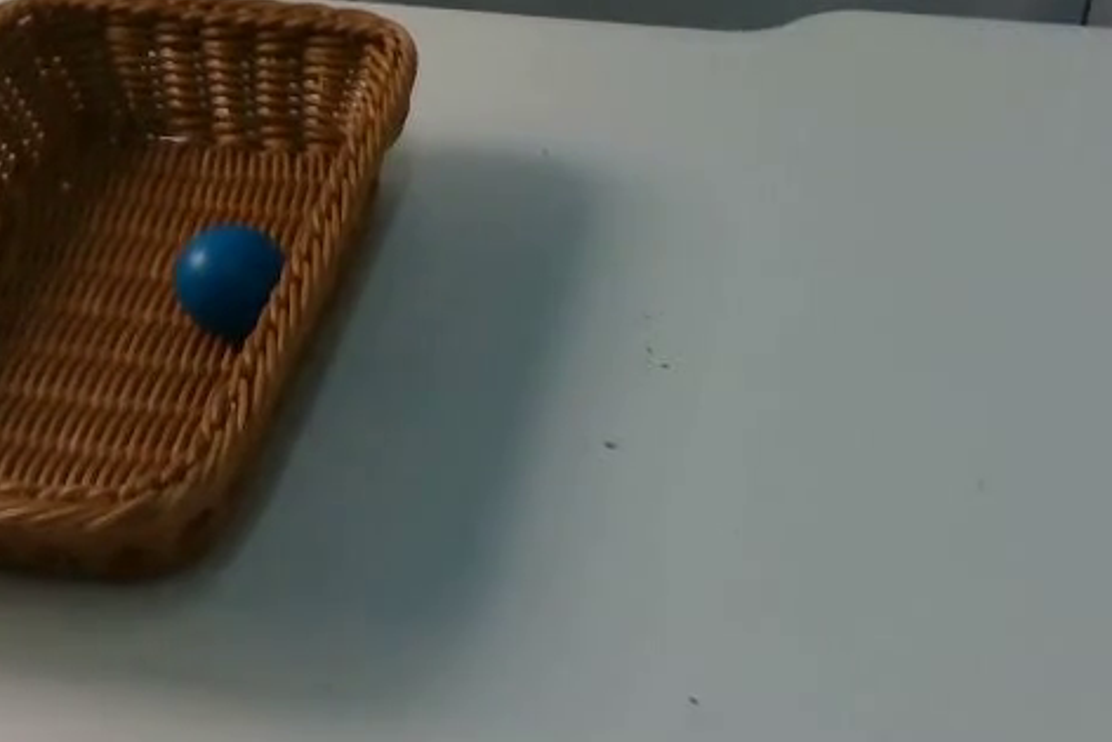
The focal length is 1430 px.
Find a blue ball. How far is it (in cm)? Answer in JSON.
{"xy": [229, 267], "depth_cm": 53.8}
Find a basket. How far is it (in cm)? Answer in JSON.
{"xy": [67, 427], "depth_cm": 53.7}
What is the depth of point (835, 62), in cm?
71.1
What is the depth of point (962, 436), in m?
0.54
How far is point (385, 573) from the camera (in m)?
0.50
